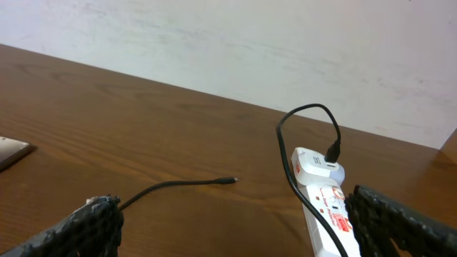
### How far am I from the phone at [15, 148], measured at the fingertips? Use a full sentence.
The phone at [15, 148] sits 0.355 m from the gripper's fingertips.

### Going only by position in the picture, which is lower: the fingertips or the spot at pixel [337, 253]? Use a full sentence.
The spot at pixel [337, 253] is lower in the picture.

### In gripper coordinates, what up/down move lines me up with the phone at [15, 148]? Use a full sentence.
The TCP, moving up or down in the gripper's frame to center on the phone at [15, 148], needs to go 0.083 m down.

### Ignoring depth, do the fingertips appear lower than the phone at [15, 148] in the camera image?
Yes.

